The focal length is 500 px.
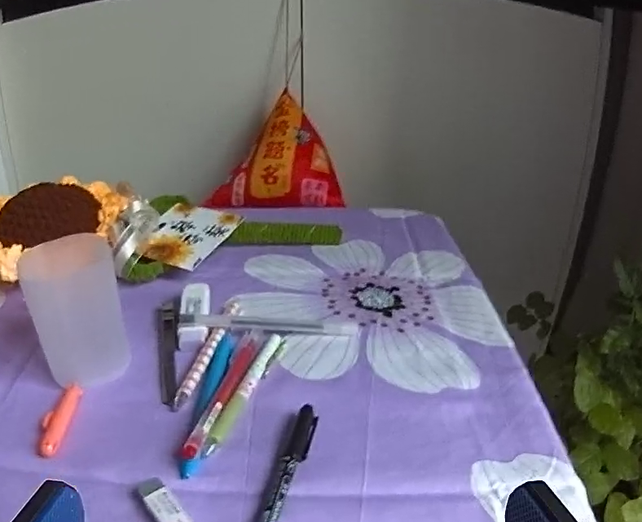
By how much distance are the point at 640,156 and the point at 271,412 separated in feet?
2.623

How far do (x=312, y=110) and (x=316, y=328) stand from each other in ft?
1.587

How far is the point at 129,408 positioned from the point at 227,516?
4.58 inches

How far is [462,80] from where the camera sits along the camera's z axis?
2.532ft

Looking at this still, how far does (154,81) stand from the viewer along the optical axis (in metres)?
0.743

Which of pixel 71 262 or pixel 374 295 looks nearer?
pixel 71 262

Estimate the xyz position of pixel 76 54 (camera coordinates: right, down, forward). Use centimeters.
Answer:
(-38.9, -35.4, 70.6)

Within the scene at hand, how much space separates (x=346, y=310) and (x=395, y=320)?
4.4 centimetres

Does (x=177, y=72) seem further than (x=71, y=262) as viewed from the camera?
Yes

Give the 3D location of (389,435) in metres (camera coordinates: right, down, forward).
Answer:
(0.045, 0.110, 0.304)

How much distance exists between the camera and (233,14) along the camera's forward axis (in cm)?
70.6

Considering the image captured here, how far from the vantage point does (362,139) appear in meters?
0.812

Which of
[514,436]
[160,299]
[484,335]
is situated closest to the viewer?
[514,436]

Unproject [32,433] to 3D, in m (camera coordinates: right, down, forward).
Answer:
(-0.198, 0.112, 0.288)

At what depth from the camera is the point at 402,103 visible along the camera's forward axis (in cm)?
78.7

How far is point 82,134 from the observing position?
769 mm

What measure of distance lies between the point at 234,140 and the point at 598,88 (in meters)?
0.652

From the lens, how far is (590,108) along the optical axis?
79.2 cm

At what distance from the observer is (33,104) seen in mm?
735

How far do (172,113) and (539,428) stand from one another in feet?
2.301

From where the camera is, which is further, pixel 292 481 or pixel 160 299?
pixel 160 299

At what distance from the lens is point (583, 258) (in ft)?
3.068

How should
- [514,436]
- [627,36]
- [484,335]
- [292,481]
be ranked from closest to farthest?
1. [292,481]
2. [514,436]
3. [484,335]
4. [627,36]
